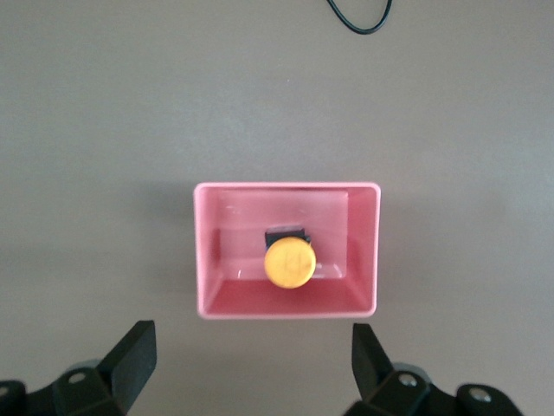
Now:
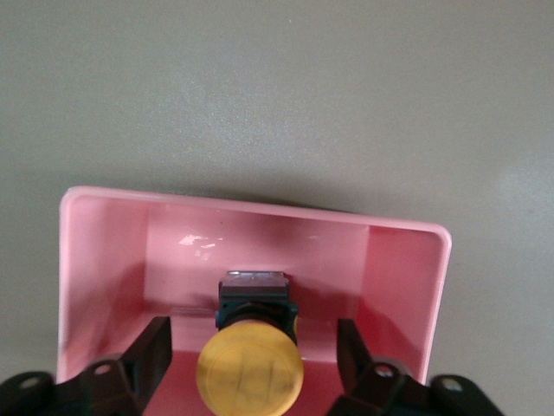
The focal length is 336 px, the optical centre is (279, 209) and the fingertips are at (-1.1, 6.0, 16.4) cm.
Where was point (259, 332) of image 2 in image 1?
[291, 242]
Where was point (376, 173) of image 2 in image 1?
[348, 161]
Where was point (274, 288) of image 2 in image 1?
[296, 231]
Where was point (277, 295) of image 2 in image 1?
[298, 233]
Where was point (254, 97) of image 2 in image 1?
[272, 126]
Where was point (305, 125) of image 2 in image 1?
[303, 138]
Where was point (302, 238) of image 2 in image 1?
[308, 204]
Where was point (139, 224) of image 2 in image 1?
[215, 206]
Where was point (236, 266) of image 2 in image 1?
[272, 225]
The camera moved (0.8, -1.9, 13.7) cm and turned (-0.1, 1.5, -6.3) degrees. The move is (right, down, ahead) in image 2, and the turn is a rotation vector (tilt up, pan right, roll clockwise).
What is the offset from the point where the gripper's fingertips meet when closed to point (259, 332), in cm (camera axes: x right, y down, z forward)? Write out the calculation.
Match in image 1: (291, 242)
Lens distortion: small
With the camera's turn undone = (291, 242) rotated by (0.1, -1.5, 6.3) degrees = (279, 242)
Disparity in y = 242 - 332 = -90 px
Pixels from centre = 242 - 209 = 33 px
Depth = (focal length · move down - pixels from centre · move ahead) / disparity = (336 · (-1.9) - 33 · 13.7) / (-90) = (-638.4 - 452.1) / (-90) = -1090.5 / (-90) = 12.1 cm
Right of the camera = (x - centre x) · depth / focal length = (259 - 279) · 12.1 / 336 = -0.7 cm
Down from the camera = (y - centre y) · depth / focal length = (332 - 209) · 12.1 / 336 = 4.4 cm
Offset = (right, down, depth) - fingertips = (-0.7, 4.4, 12.1) - (-1.1, 6.0, 16.4) = (0.4, -1.6, -4.3) cm
Would the fingertips close on that exact spot? no
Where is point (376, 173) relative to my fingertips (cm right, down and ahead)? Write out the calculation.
Match in image 1: (348, 161)
Lens distortion: small
With the camera's turn undone = (348, 161) rotated by (0.1, -1.5, 6.3) degrees = (344, 168)
Disparity in x = 344 - 376 = -32 px
Pixels from centre = 344 - 279 = 65 px
Depth = (focal length · move right - pixels from centre · move ahead) / disparity = (336 · 0.8 - 65 · 13.7) / (-32) = (268.8 - 890.5) / (-32) = -621.7 / (-32) = 19.4 cm
Right of the camera = (x - centre x) · depth / focal length = (376 - 279) · 19.4 / 336 = 5.6 cm
Down from the camera = (y - centre y) · depth / focal length = (173 - 209) · 19.4 / 336 = -2.1 cm
Offset = (right, down, depth) - fingertips = (5.6, -2.1, 19.4) - (-1.1, 6.0, 16.4) = (6.7, -8.1, 3.0) cm
Would the fingertips close on that exact spot? no
